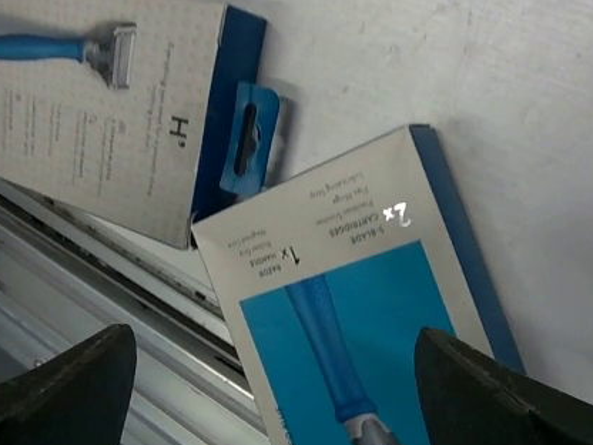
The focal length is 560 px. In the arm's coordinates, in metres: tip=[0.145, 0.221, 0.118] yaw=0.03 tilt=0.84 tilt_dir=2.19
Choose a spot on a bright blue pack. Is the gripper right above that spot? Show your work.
Bright blue pack: at (371, 404)
Spot straight below the gripper: (377, 272)
Gap right in the picture ≈ -0.001 m
Gap up in the picture ≈ -0.056 m
Picture right, in the arm's axes = (cos(yaw), sin(yaw)) = (cos(0.03), sin(0.03)) = (1.000, 0.030)
Picture up, in the arm's axes = (-sin(yaw), cos(yaw)) = (-0.030, 1.000)
Move = gap right * picture right + gap up * picture up = -0.001 * (1.000, 0.030) + (-0.056) * (-0.030, 1.000) = (0.001, -0.056) m
Goal = tip + move = (0.145, 0.221) + (0.001, -0.056) = (0.146, 0.165) m
Length of the move = sqrt(0.001^2 + (-0.056)^2) = 0.056 m
Lined up (within 0.02 m)? 0.056 >= 0.02, so no
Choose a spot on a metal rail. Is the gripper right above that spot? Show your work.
Metal rail: at (164, 364)
Spot straight below the gripper: (377, 272)
Gap right in the picture ≈ -0.144 m
Gap up in the picture ≈ -0.082 m
Picture right, in the arm's axes = (cos(yaw), sin(yaw)) = (cos(0.03), sin(0.03)) = (1.000, 0.030)
Picture up, in the arm's axes = (-sin(yaw), cos(yaw)) = (-0.030, 1.000)
Move = gap right * picture right + gap up * picture up = -0.144 * (1.000, 0.030) + (-0.082) * (-0.030, 1.000) = (-0.142, -0.086) m
Goal = tip + move = (0.145, 0.221) + (-0.142, -0.086) = (0.003, 0.135) m
Length of the move = sqrt((-0.142)^2 + (-0.086)^2) = 0.166 m
Lined up (within 0.02 m)? 0.166 >= 0.02, so no
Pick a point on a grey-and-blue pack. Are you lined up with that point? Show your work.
Grey-and-blue pack: at (93, 90)
Spot straight below the gripper: (377, 272)
Gap right in the picture ≈ -0.153 m
Gap up in the picture ≈ 0.074 m
Picture right, in the arm's axes = (cos(yaw), sin(yaw)) = (cos(0.03), sin(0.03)) = (1.000, 0.030)
Picture up, in the arm's axes = (-sin(yaw), cos(yaw)) = (-0.030, 1.000)
Move = gap right * picture right + gap up * picture up = -0.153 * (1.000, 0.030) + 0.074 * (-0.030, 1.000) = (-0.155, 0.069) m
Goal = tip + move = (0.145, 0.221) + (-0.155, 0.069) = (-0.010, 0.290) m
Length of the move = sqrt((-0.155)^2 + 0.069^2) = 0.170 m
Lined up (within 0.02 m)? 0.170 >= 0.02, so no
